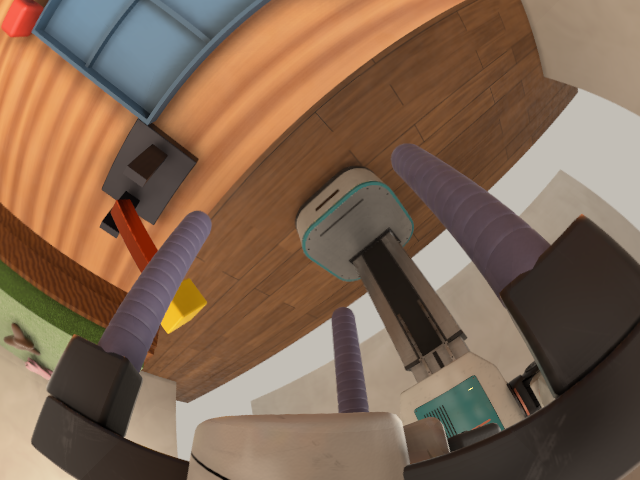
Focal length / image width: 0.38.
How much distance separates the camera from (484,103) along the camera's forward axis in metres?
1.114

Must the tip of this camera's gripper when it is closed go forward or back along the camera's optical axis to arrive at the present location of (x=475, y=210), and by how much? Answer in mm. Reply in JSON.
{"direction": "back", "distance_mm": 89}

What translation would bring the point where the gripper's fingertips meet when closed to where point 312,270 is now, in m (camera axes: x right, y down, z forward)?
(-0.045, 0.199, 1.444)

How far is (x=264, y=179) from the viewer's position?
112.9cm

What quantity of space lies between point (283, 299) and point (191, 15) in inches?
65.84

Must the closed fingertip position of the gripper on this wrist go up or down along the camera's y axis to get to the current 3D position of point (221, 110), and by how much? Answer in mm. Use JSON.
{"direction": "up", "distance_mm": 156}

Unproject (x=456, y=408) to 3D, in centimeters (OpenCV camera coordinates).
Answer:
(33.9, 41.8, 44.3)

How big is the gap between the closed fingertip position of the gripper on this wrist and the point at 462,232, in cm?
9.4

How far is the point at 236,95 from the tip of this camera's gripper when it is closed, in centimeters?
22.5

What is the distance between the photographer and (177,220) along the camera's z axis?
0.325 meters

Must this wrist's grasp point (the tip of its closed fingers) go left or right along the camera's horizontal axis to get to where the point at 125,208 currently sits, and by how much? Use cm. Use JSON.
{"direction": "left", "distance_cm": 19.0}

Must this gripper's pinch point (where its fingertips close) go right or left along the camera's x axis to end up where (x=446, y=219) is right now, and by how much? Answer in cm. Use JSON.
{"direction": "right", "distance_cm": 3.9}

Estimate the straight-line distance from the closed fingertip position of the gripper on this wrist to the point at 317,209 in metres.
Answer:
0.962

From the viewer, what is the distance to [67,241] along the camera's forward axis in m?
0.272

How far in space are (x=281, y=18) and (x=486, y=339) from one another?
2344 mm

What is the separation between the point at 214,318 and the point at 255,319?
0.314 m

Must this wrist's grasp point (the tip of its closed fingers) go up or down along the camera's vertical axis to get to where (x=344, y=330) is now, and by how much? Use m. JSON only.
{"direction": "down", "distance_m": 0.060}

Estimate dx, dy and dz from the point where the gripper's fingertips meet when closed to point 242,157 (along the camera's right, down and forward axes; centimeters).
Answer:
(-9.8, -10.7, 15.8)

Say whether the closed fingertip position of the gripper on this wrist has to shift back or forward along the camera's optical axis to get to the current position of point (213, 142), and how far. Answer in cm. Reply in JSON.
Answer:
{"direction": "forward", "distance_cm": 13.5}

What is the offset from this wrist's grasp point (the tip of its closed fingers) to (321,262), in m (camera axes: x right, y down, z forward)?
(0.011, 0.111, 1.051)
